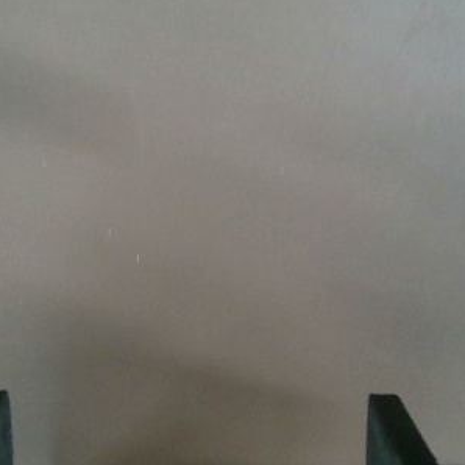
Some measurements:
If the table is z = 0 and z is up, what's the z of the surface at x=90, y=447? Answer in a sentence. It's 0.0 cm up.
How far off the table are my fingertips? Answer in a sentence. The drop is 22.7 cm.
